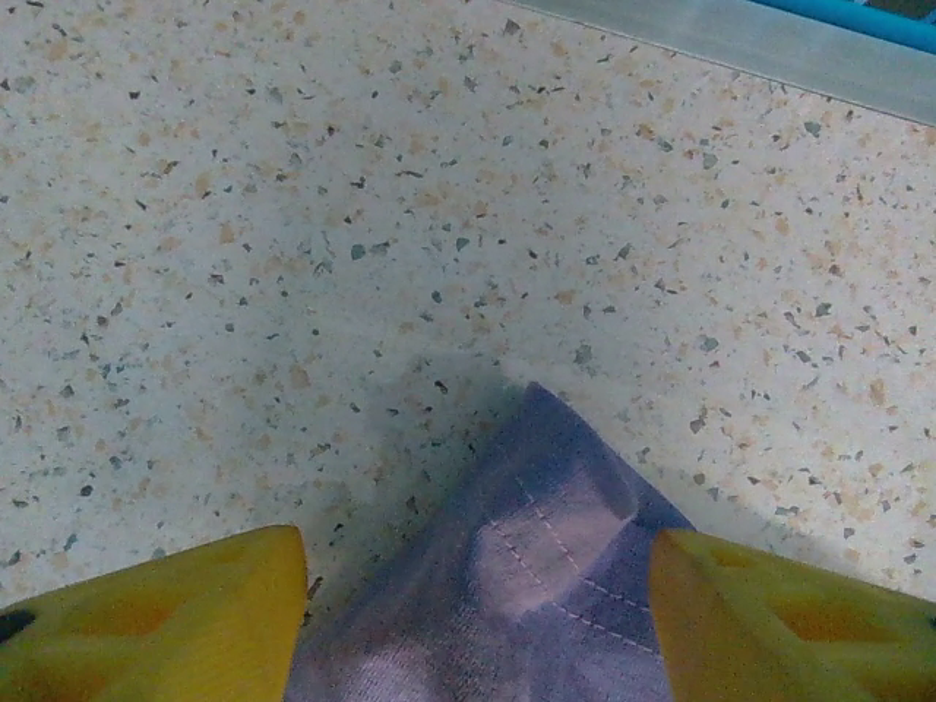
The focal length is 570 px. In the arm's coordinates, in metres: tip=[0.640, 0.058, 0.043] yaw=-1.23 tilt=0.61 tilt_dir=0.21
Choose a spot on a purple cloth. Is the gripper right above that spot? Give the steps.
Purple cloth: at (515, 600)
Going straight down, the gripper lands at: (473, 553)
Offset right in the picture ~ 0.007 m
Offset up in the picture ~ -0.009 m
Picture right, in the arm's axes = (cos(yaw), sin(yaw)) = (cos(-1.23), sin(-1.23)) = (0.334, -0.942)
Picture up, in the arm's axes = (-sin(yaw), cos(yaw)) = (0.942, 0.334)
Move = offset right * picture right + offset up * picture up = 0.007 * (0.334, -0.942) + (-0.009) * (0.942, 0.334) = (-0.006, -0.010) m
New position = tip + move = (0.640, 0.058) + (-0.006, -0.010) = (0.634, 0.048) m
Distance to move = sqrt((-0.006)**2 + (-0.010)**2) = 0.012 m
Lined up (within 0.02 m)? 0.012 < 0.02, so yes
